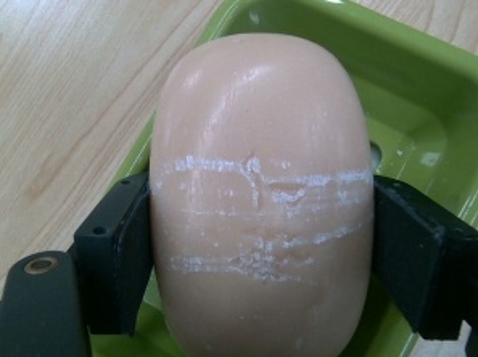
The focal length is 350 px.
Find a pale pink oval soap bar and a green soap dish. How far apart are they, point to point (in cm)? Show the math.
Pale pink oval soap bar: pixel (263, 177), depth ~ 7.2 cm
Green soap dish: pixel (440, 100), depth ~ 10.7 cm
Difference across the image ~ 6.4 cm
Depth difference = 10.7 - 7.2 = 3.5 cm
Distance = sqrt(difference across the image**2 + depth difference**2) = sqrt(6.4**2 + 3.5**2) = 7.3 cm
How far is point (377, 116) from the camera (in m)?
0.123
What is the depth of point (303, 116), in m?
0.076
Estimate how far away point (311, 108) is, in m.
0.077
